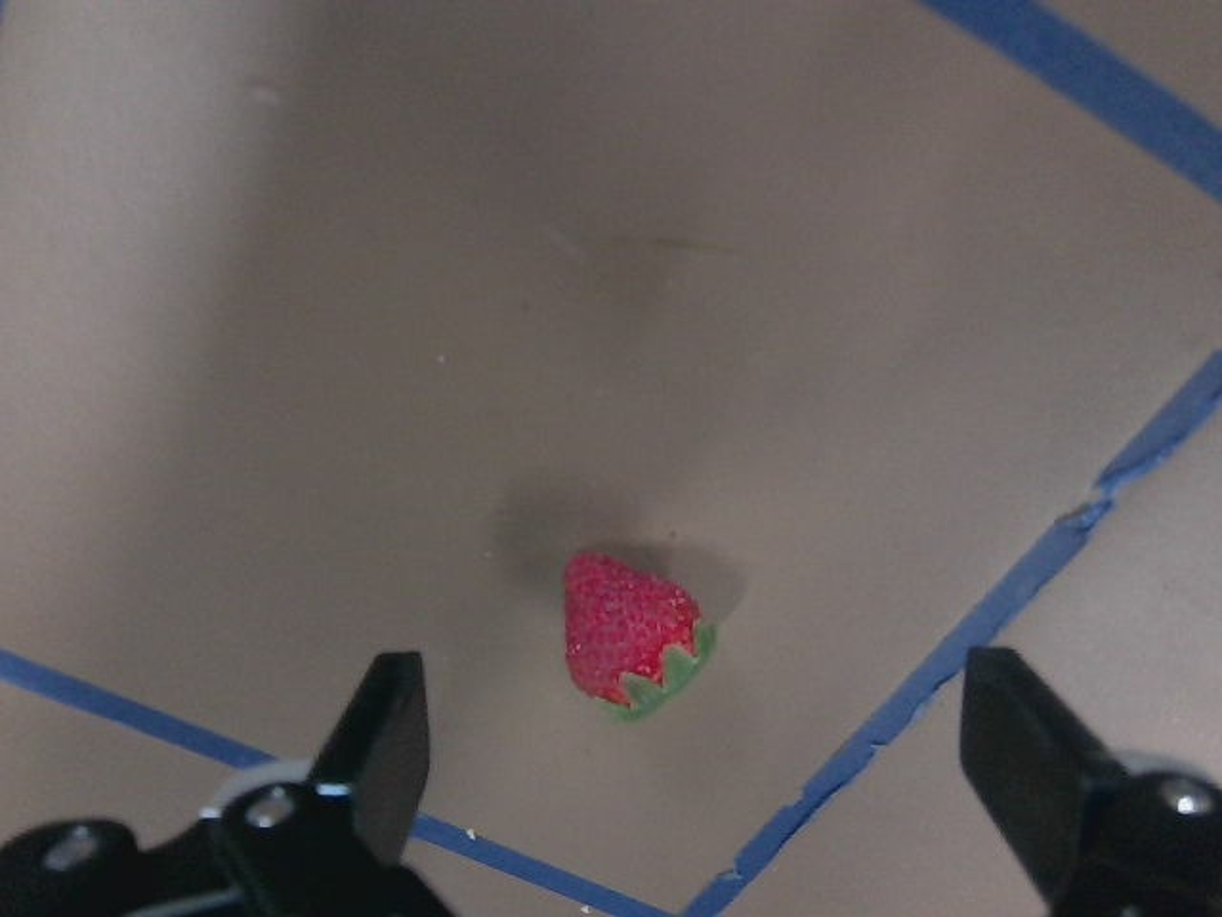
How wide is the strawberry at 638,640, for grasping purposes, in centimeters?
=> 3.2 centimeters
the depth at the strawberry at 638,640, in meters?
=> 0.182 meters
